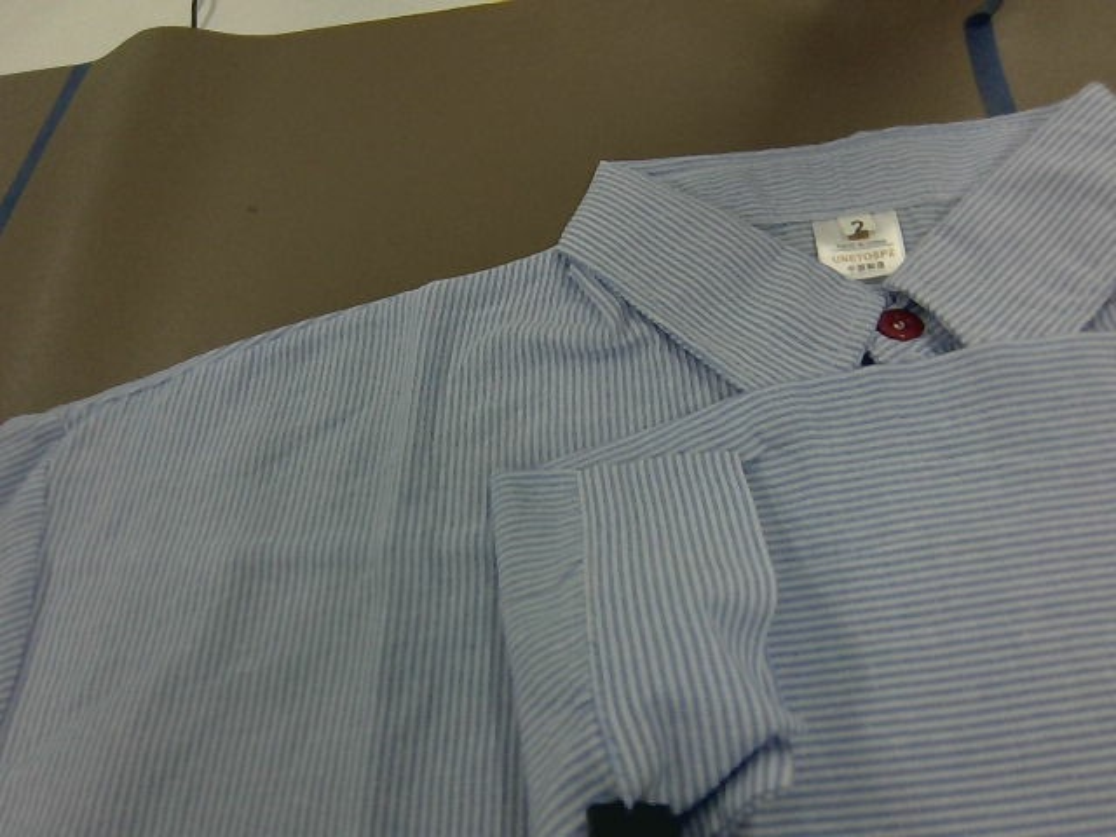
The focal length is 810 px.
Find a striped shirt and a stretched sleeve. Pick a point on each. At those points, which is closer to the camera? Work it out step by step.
Striped shirt: at (510, 548), depth: about 21.4 cm
Stretched sleeve: at (637, 576), depth: about 19.0 cm
Comparison: 19.0 < 21.4
Answer: stretched sleeve
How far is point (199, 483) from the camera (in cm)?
25.2
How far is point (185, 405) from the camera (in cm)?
26.6
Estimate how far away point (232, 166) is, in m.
0.336
